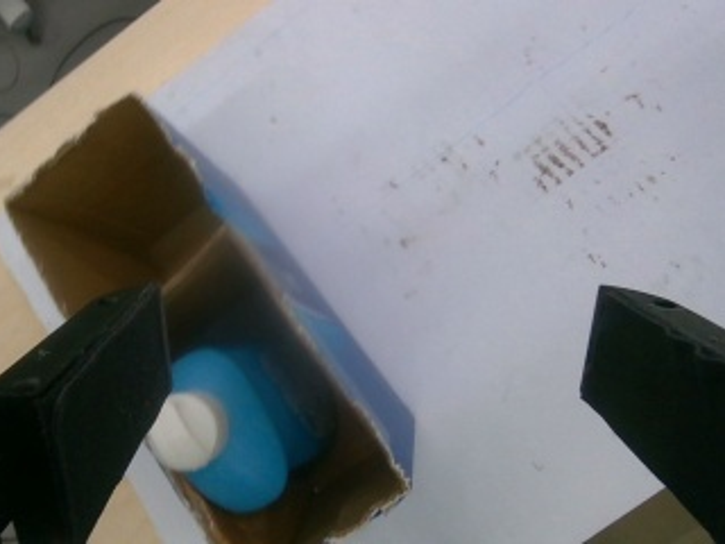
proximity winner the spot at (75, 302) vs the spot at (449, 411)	The spot at (75, 302)
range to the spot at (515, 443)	384mm
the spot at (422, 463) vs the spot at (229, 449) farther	The spot at (422, 463)
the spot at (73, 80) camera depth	456mm
